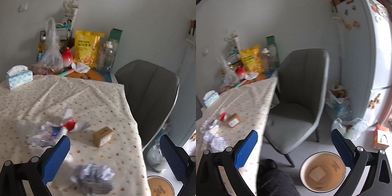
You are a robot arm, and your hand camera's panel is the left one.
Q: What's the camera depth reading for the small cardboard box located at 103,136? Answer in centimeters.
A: 24.3
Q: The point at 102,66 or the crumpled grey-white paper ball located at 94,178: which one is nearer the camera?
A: crumpled grey-white paper ball located at 94,178
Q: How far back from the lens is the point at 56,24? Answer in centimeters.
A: 77.3
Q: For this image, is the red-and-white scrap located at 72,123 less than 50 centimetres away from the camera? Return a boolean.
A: true
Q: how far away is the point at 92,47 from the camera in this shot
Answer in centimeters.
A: 76.7
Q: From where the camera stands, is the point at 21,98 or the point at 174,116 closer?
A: point at 21,98
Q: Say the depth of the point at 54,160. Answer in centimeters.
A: 7.4
